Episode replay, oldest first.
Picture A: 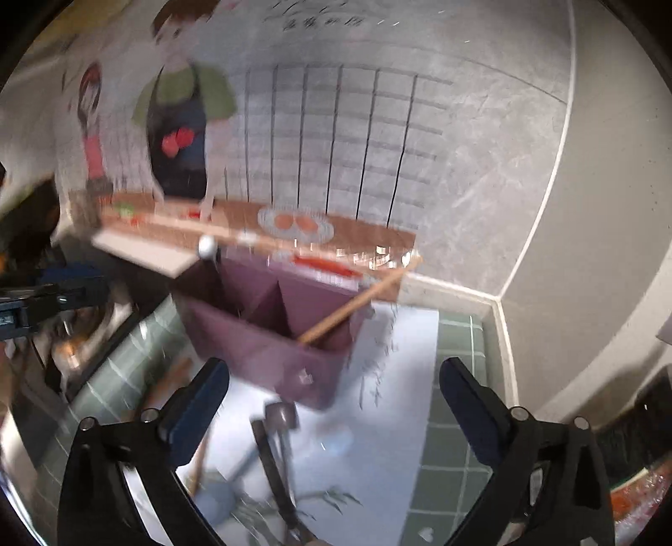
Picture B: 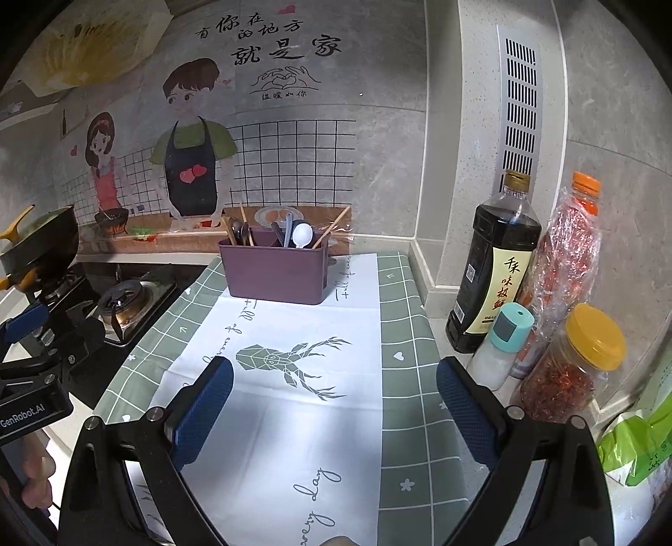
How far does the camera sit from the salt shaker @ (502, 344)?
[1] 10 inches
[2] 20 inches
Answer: 1
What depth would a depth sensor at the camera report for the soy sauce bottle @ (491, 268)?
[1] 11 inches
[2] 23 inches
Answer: 1
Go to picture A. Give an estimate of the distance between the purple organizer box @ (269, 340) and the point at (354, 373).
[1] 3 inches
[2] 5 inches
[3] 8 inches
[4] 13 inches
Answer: 2
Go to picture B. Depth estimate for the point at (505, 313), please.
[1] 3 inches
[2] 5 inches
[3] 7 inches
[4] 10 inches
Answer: 4
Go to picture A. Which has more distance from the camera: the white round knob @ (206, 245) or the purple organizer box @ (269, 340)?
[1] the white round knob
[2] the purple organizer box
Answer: 1
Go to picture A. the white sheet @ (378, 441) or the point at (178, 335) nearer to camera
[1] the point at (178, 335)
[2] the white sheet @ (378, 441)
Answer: 2
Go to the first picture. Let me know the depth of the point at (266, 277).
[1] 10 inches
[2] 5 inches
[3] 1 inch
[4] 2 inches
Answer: 1
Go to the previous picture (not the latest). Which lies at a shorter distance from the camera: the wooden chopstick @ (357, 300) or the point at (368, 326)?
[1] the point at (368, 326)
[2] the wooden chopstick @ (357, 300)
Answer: 2
